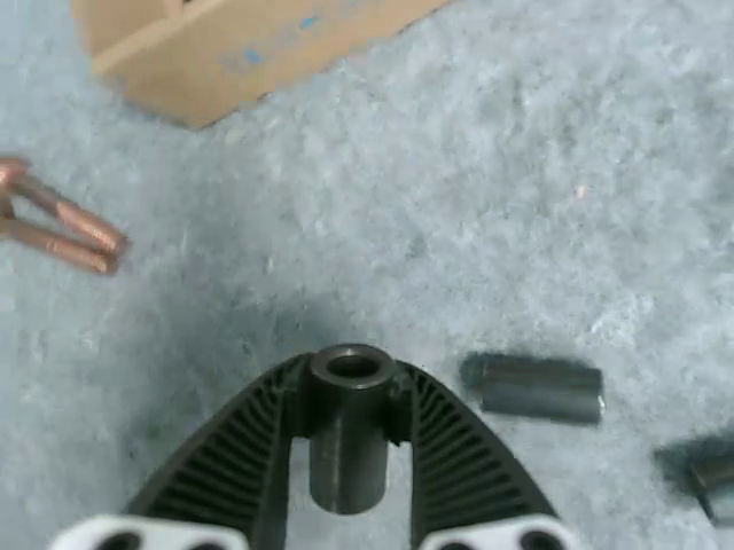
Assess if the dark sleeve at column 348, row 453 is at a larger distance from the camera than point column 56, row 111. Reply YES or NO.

NO

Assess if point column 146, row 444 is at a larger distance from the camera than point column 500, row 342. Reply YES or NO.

YES

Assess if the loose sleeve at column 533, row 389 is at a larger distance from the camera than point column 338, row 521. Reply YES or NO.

NO

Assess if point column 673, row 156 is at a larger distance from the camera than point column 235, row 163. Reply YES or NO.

NO

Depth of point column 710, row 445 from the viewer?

146 mm

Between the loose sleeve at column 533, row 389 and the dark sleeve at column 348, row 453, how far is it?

64 mm

